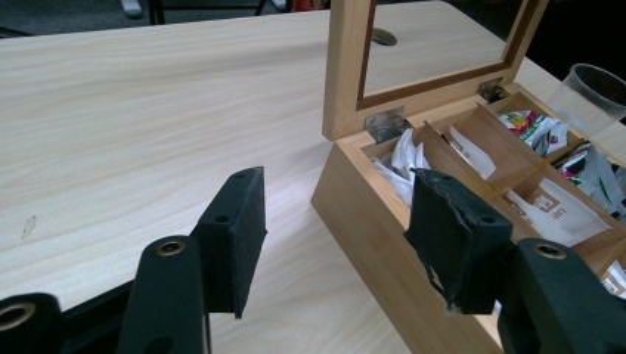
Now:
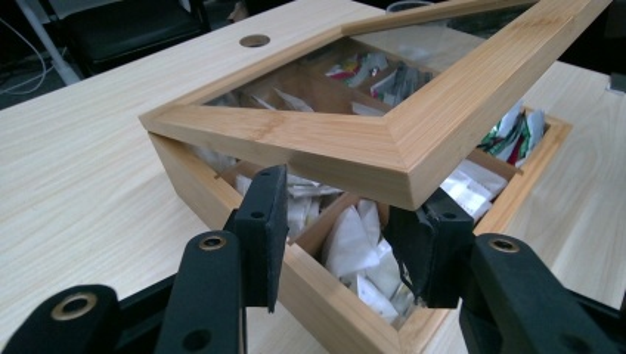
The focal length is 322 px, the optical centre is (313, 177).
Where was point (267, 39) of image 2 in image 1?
[394, 38]
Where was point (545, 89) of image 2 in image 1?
out of view
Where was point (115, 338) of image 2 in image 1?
on the gripper
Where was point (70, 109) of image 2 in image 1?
[187, 54]
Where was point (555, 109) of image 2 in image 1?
out of view
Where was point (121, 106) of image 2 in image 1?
[244, 69]
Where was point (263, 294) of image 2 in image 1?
on the gripper
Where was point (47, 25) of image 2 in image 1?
out of view
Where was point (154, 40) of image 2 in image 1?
out of view
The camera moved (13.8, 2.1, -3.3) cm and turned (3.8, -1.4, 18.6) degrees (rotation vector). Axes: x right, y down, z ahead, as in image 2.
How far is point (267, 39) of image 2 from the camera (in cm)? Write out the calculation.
Match in image 1: (394, 38)
Lens distortion: small
Without the rotation = (394, 38) rotated by (-3.8, 1.4, -18.6) degrees = (356, 43)
Parallax in x = 356 - 267 = 89 px
Pixels from centre = 356 - 313 = 43 px
Depth = (focal length * move right - pixels from centre * move ahead) / parallax = (322 * 13.8 - 43 * (-3.3)) / 89 = (4443.6 - (-141.9)) / 89 = 4585.5 / 89 = 51.5 cm
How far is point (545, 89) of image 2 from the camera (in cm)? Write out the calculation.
Match in image 1: out of view, so can't triangulate
Depth ≈ 40.6 cm
